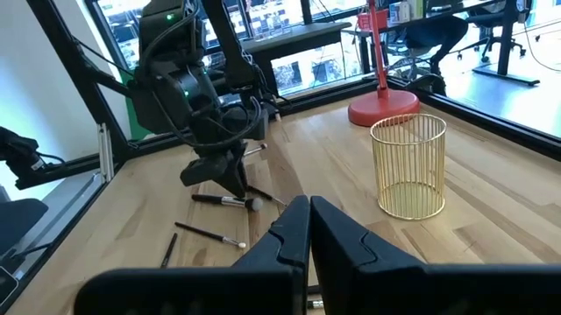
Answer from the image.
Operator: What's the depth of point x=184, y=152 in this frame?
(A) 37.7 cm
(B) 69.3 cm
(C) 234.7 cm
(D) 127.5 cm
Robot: (B)
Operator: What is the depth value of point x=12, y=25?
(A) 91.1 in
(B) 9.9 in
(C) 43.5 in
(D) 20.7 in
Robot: (A)
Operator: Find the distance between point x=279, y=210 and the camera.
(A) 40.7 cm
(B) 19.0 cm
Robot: (A)
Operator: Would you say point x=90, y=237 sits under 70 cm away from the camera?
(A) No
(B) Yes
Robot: (B)
